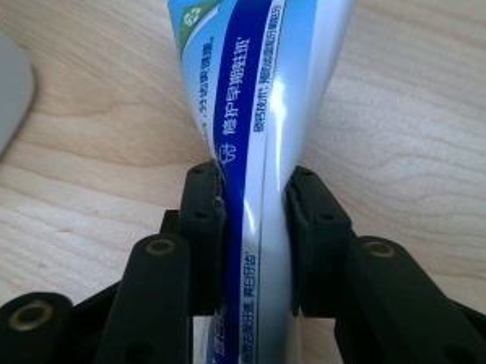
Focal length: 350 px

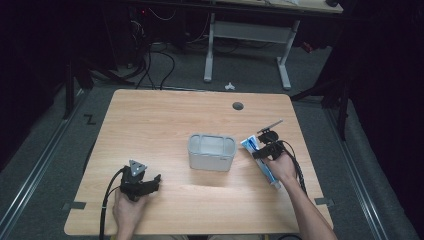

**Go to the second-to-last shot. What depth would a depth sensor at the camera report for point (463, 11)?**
5.1 inches from the camera.

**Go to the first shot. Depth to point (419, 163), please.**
Looks like 5.0 inches.

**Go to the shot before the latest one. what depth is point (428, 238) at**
Roughly 4.9 inches from the viewpoint.

